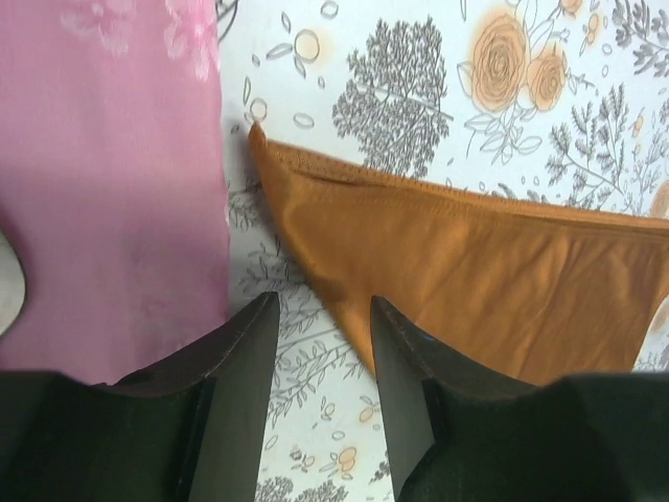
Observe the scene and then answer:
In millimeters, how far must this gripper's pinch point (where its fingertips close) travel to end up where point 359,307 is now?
27

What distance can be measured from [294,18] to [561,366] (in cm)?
32.9

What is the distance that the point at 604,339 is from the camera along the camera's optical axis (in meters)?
0.36

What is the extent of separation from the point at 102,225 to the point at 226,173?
1.55 inches

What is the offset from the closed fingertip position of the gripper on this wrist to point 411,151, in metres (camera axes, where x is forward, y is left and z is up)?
(0.017, -0.036, 0.060)

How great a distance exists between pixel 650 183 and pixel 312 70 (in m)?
0.31

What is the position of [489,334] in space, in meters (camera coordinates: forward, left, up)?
(0.246, -0.098, -0.048)

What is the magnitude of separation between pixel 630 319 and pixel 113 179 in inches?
17.64

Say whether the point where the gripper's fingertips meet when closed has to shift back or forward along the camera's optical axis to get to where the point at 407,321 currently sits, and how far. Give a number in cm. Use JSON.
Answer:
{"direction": "back", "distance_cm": 3.4}

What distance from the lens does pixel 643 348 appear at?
44.6cm

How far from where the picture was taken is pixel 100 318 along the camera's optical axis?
0.11 m

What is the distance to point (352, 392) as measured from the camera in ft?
0.64

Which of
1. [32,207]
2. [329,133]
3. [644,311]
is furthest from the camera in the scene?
[644,311]

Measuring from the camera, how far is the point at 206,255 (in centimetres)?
11.7

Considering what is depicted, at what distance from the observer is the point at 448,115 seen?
0.17 metres

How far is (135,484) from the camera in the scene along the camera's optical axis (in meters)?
0.05

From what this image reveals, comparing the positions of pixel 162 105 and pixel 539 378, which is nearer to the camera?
pixel 162 105

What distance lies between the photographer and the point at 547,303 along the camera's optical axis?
27.4 cm

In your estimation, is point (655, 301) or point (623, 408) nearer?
point (623, 408)

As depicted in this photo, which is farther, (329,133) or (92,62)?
(329,133)

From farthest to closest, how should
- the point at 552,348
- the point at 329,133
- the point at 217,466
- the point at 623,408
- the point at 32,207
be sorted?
the point at 552,348 > the point at 329,133 > the point at 32,207 > the point at 217,466 > the point at 623,408

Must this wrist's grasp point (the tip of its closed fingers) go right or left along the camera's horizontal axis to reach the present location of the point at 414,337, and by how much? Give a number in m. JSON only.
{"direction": "right", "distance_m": 0.023}

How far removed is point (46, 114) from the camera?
0.292ft

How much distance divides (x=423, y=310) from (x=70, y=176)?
0.16 meters

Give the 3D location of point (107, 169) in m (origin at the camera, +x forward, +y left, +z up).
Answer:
(0.098, 0.053, 0.020)

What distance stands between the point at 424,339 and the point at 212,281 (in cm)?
6.3

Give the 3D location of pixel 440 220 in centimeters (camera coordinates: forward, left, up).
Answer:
(18.7, -5.2, 1.6)
